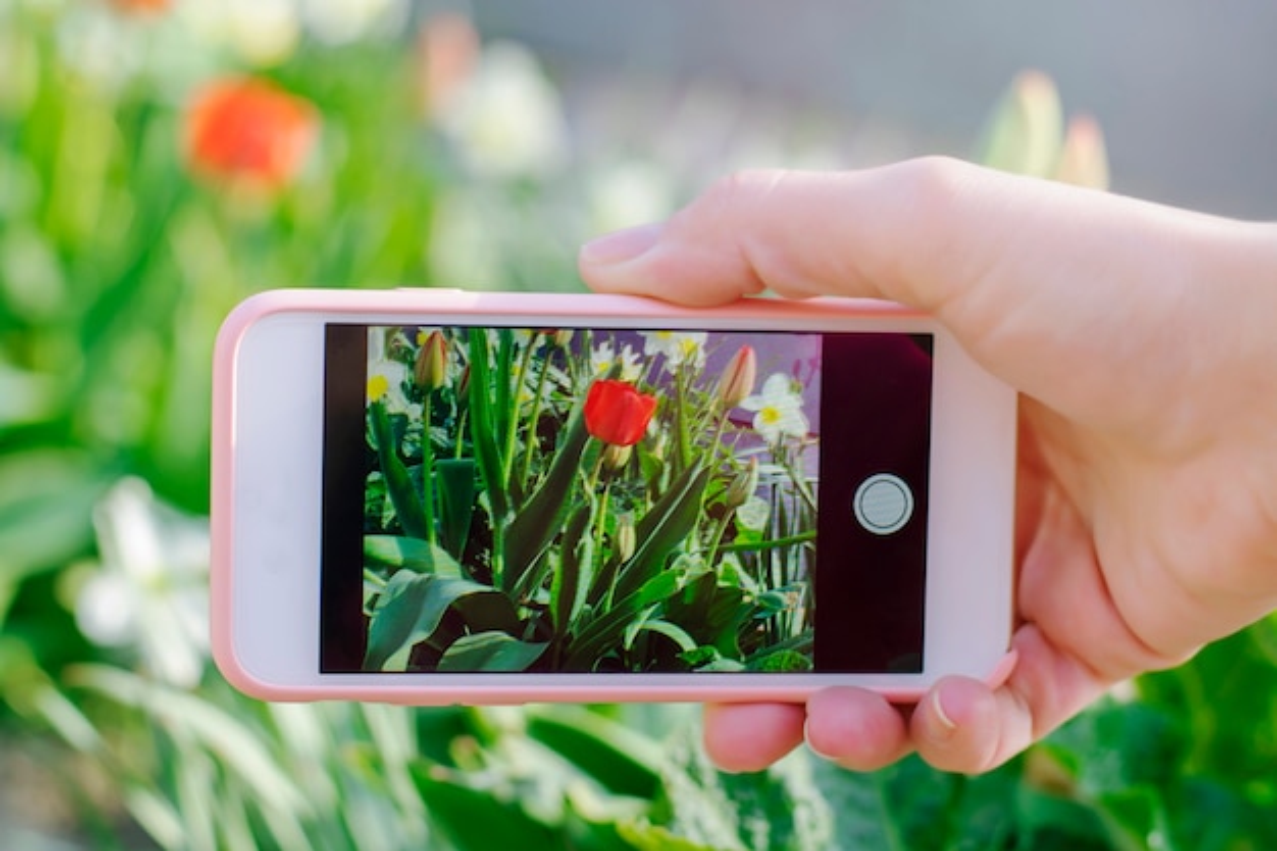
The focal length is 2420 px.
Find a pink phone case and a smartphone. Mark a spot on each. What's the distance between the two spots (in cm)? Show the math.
Pink phone case: pixel (486, 682), depth ~ 41.9 cm
Smartphone: pixel (604, 498), depth ~ 41.7 cm
Gap across the image ~ 3.8 cm
Depth gap = 41.9 - 41.7 = 0.2 cm
Straight-line distance = sqrt(gap across the image**2 + depth gap**2) = sqrt(3.8**2 + 0.2**2) = 3.8 cm
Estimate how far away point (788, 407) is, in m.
0.423
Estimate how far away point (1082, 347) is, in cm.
40.3
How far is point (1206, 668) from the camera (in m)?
0.451
